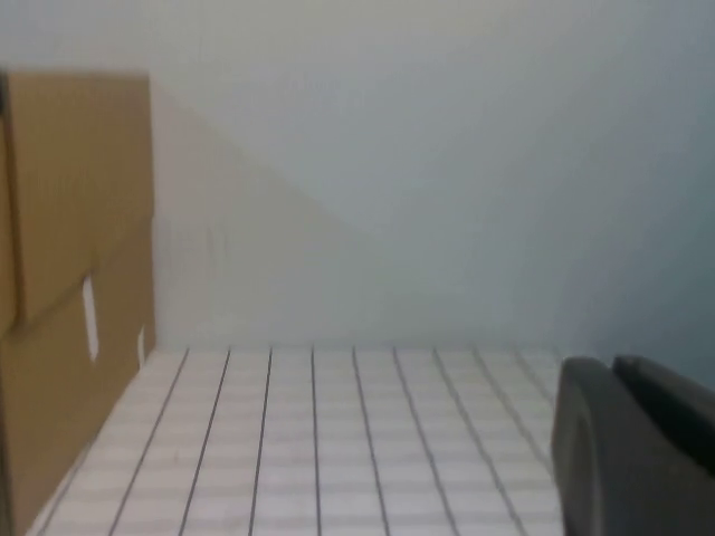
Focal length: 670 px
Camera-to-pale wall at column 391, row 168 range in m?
0.777 m
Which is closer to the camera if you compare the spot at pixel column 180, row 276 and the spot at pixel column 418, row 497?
the spot at pixel column 418, row 497
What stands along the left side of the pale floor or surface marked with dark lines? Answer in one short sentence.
A brown, cardboard-coloured panelled object stands along its left side.
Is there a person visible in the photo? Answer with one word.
No
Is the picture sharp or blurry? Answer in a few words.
Somewhat blurry and soft
